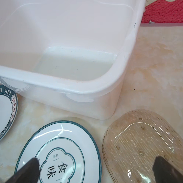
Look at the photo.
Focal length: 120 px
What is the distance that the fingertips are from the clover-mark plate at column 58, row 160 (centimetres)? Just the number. 20.9
